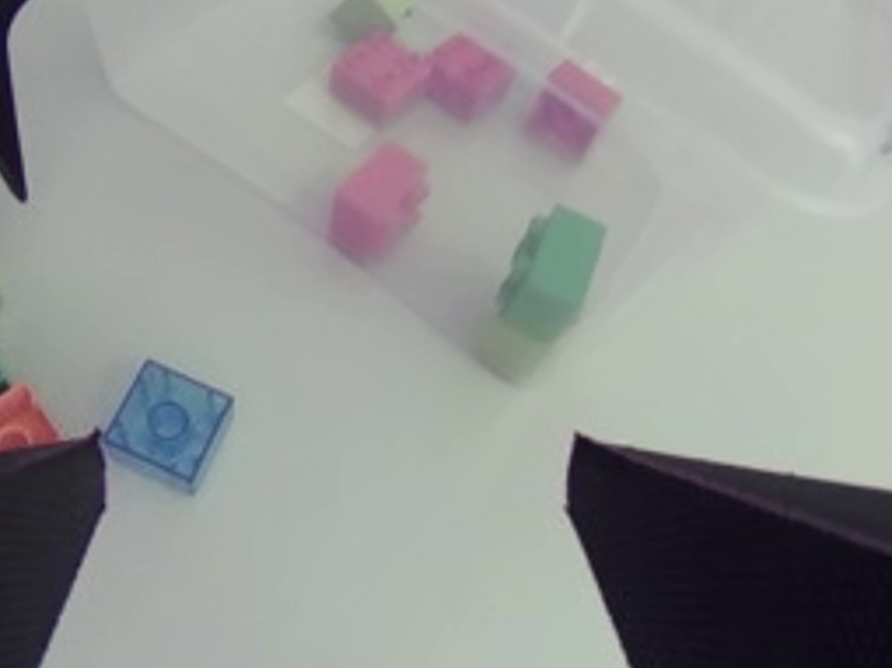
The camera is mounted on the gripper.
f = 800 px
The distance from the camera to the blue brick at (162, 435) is 0.24 m.
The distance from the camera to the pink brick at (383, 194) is 0.26 m.
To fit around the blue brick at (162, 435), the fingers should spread 0.03 m.
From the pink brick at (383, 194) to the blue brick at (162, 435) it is 0.11 m.
